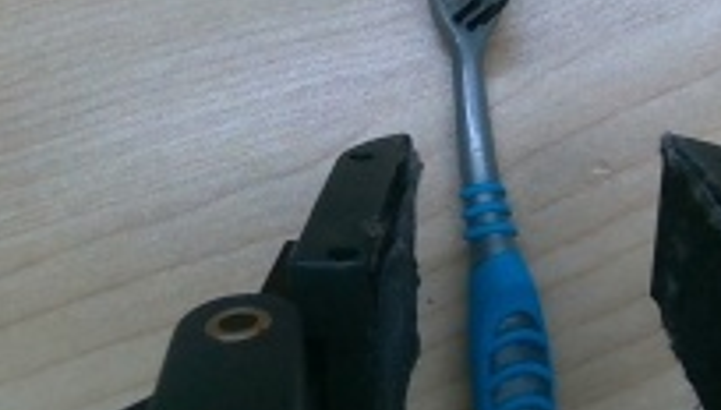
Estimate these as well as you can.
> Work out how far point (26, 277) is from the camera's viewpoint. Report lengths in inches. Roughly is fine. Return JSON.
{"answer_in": 6}
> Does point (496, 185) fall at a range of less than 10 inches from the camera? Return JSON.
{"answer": true}
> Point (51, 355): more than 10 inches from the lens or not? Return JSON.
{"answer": false}
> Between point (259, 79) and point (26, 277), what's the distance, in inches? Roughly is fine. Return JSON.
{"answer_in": 2}
